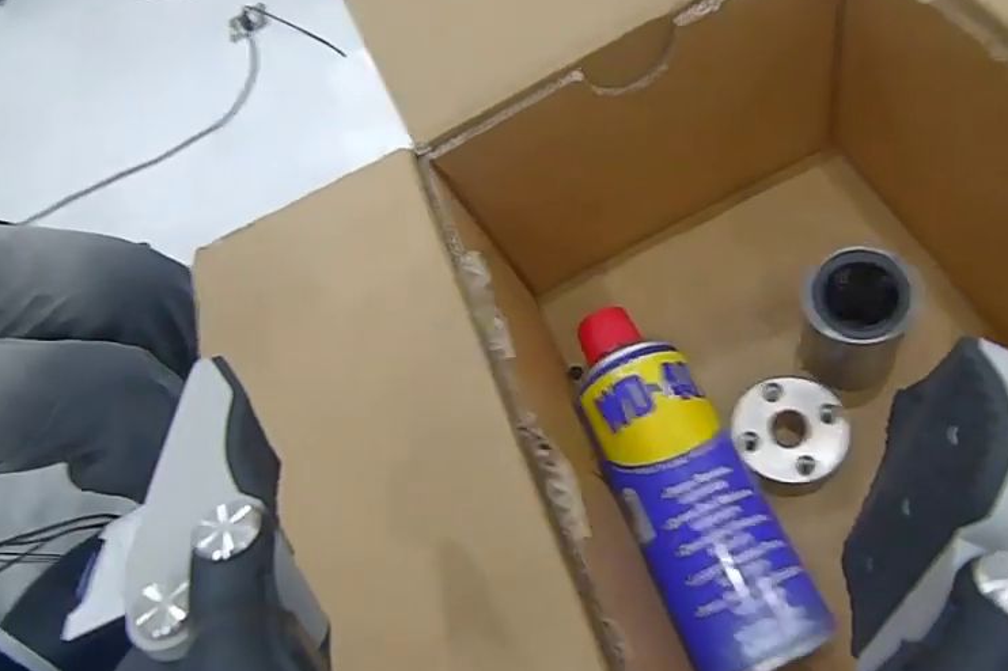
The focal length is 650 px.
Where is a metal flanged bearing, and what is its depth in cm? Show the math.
Pixel: (787, 424)
Edge pixels: (790, 376), (790, 486)
Size in the image = 486 − 376 = 110 px
Actual size ≈ 5.7 cm
Distance from the camera = focal length × actual size / size in the image = 650 × 5.7 / 110 = 33.7 cm
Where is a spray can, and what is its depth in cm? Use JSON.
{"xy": [739, 592], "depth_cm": 27.2}
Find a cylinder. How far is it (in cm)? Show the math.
Pixel: (859, 299)
Edge pixels: (823, 384), (879, 248)
Size in the image = √((879 − 823)² + (384 − 248)²) = 147 px
Actual size ≈ 7.7 cm
Distance from the camera = focal length × actual size / size in the image = 650 × 7.7 / 147 = 34.0 cm
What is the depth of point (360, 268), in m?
0.28
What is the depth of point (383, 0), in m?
0.32
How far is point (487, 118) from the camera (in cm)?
30.7
